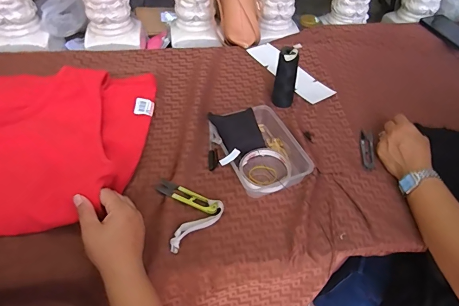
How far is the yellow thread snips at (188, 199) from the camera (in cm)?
51.2
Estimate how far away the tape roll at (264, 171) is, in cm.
55.3
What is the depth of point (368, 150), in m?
0.61
